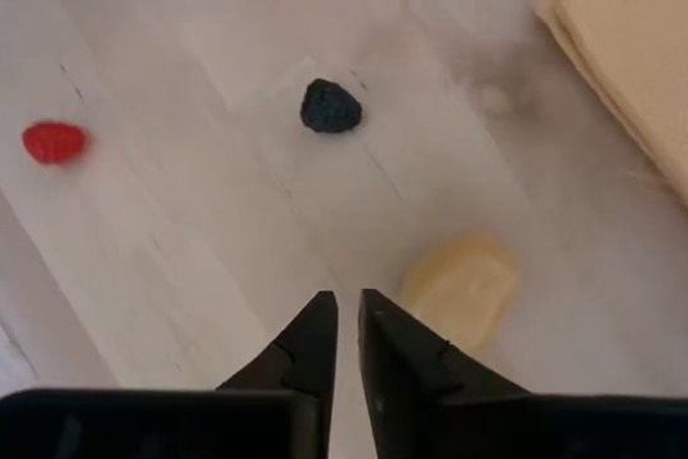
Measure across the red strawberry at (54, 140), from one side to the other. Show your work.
Actual size ≈ 2.2 cm
Edges: (54, 121), (54, 163)
Size in pixels = 163 − 121 = 42 px
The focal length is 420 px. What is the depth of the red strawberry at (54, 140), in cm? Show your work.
Depth = focal length × actual size ÷ size in pixels = 420 × 2.2 ÷ 42 = 22.0 cm
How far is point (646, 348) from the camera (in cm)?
16.4
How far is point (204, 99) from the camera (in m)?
0.205
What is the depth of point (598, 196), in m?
0.166
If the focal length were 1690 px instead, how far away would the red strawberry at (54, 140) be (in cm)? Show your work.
Depth = focal length × actual size ÷ size in pixels = 1690 × 2.2 ÷ 42 = 88.5 cm
